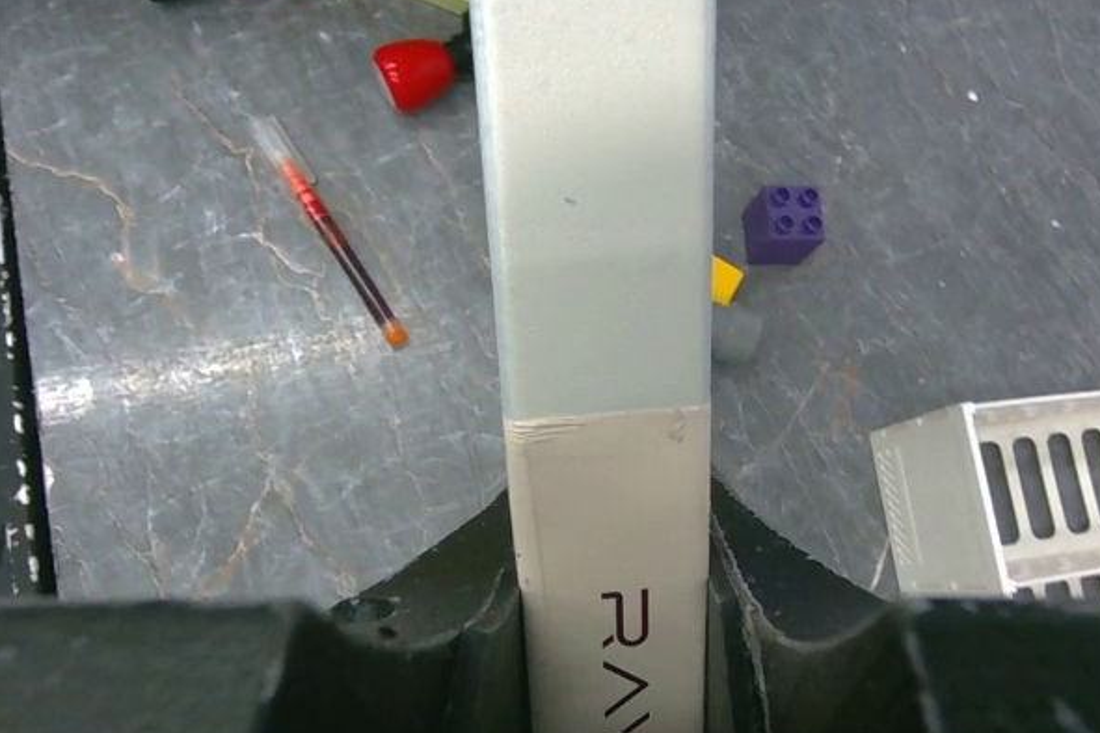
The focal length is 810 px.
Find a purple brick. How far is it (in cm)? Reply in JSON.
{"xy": [782, 218], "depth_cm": 42.7}
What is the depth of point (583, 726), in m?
0.093
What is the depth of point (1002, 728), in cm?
3.1
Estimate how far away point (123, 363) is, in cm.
38.4
